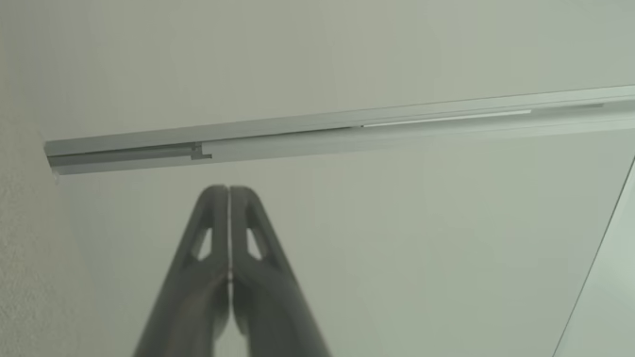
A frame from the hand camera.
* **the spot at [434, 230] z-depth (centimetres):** 83
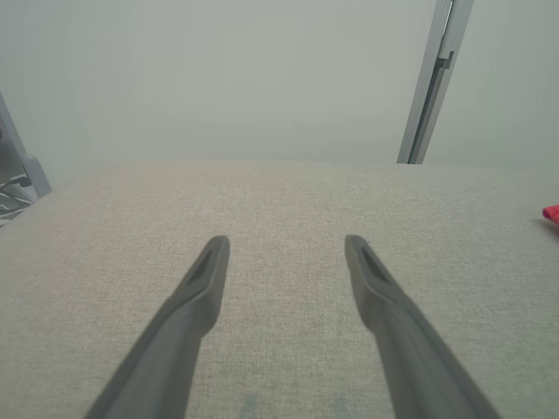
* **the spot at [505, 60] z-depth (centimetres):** 57
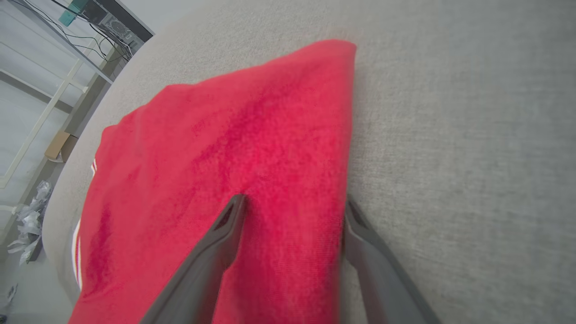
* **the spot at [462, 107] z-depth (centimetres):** 8
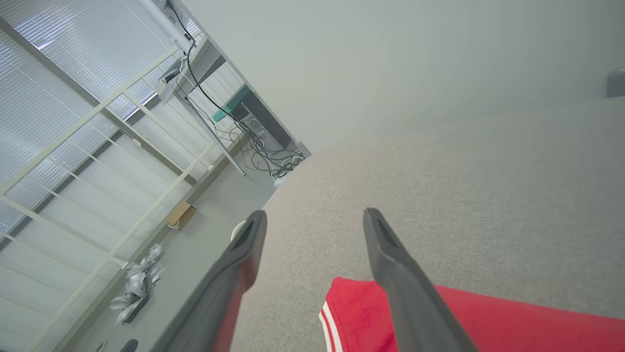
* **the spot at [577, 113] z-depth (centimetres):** 24
